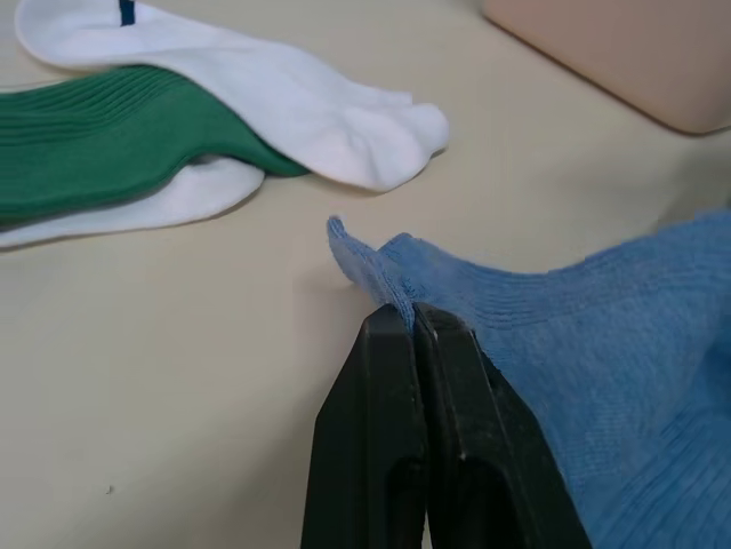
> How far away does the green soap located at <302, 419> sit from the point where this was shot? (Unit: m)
I can't find the green soap in this picture.
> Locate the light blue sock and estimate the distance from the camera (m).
<377, 269>, 0.101 m
